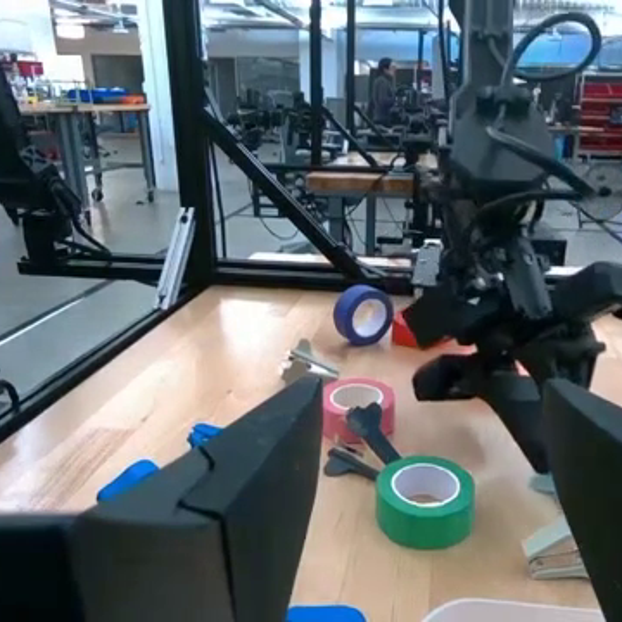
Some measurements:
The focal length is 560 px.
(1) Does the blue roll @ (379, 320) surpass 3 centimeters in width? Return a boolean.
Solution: true
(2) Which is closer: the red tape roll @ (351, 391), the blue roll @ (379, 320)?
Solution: Closer: the red tape roll
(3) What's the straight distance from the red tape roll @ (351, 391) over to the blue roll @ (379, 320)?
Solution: Straight line: 15.3 centimeters.
